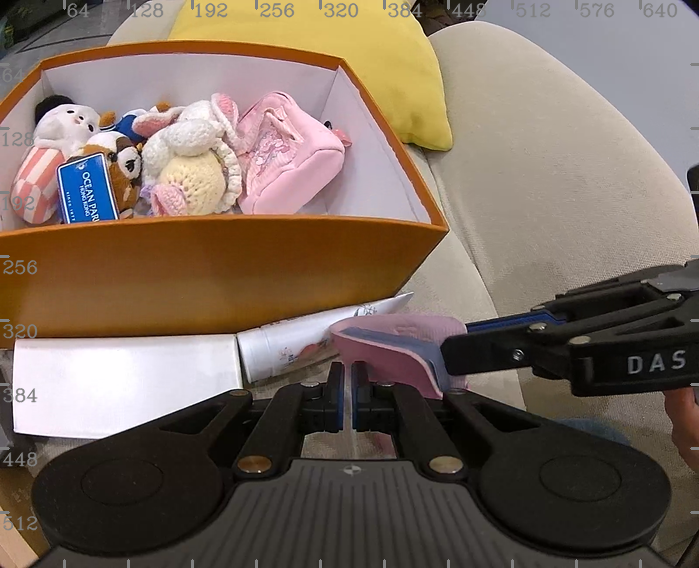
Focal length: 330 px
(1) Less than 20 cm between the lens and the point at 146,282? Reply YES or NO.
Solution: YES
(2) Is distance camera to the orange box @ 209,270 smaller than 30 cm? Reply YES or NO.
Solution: YES
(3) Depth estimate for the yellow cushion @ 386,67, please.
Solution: 38.0 cm
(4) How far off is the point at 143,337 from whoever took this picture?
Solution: 15.8 cm
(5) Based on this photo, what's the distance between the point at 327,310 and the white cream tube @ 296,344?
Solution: 2.8 cm
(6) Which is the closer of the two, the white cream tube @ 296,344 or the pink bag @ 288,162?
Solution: The white cream tube
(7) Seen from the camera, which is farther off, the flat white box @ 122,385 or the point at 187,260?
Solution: The flat white box @ 122,385
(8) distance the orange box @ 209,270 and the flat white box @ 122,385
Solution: 8.8 cm
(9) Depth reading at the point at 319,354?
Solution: 19.7 cm
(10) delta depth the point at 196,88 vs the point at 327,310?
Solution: 3.0 cm
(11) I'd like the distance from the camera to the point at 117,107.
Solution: 19.5 cm
